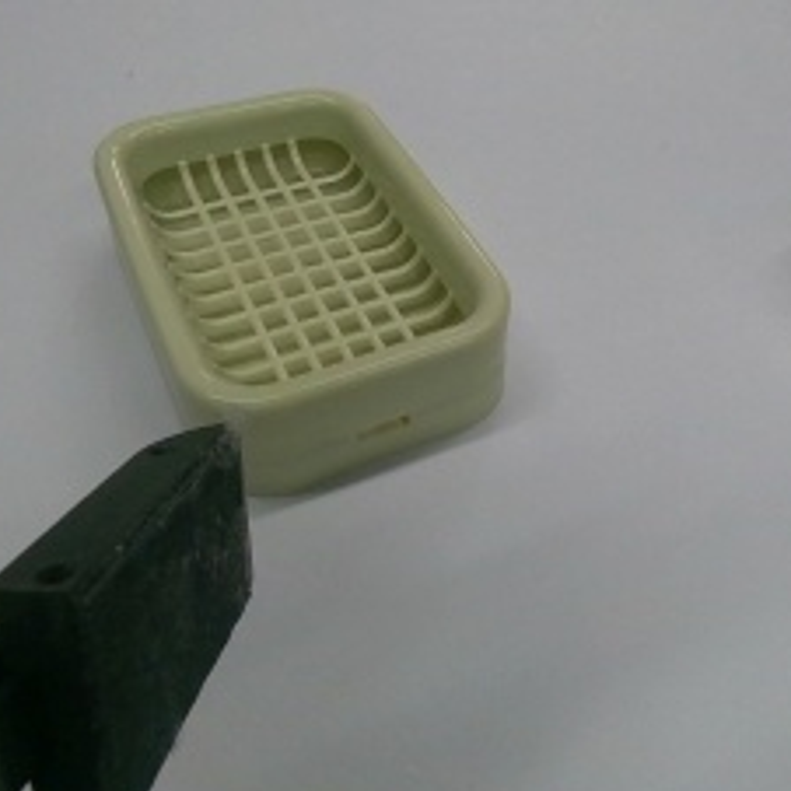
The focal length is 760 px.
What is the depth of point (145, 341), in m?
0.213
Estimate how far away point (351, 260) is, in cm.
21.7
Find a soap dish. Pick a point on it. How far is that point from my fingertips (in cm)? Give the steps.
Where the fingertips would meet: at (530, 470), depth ≈ 11.4 cm
Soap dish: at (302, 278), depth ≈ 21.0 cm
Forward = object depth - fingertip depth = 21.0 - 11.4 = 9.6 cm
Right of the fingertips ≈ -5.5 cm
Down from the fingertips ≈ -4.7 cm
Distance = √(forward² + right² + down²) = √(9.6² + (-5.5)² + (-4.7)²) = 12.0 cm
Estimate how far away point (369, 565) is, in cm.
17.7
